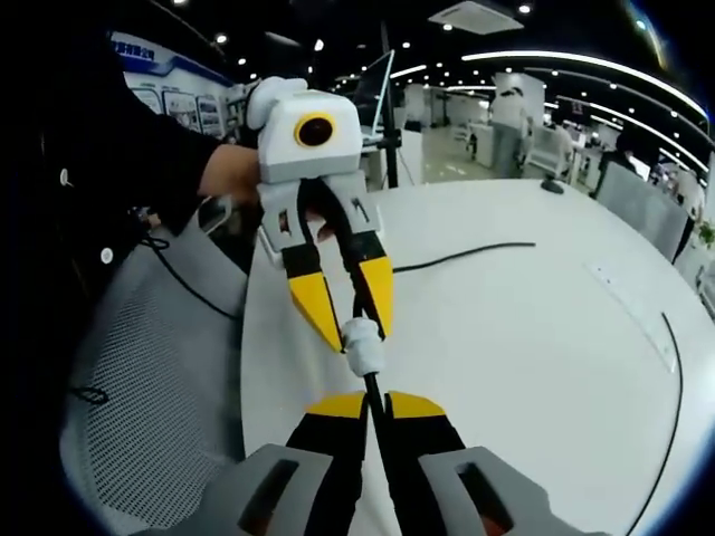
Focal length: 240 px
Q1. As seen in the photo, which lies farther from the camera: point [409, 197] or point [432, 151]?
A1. point [432, 151]

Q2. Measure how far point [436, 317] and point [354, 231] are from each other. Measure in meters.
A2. 0.163 meters

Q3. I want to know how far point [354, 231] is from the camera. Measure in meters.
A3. 0.158 meters

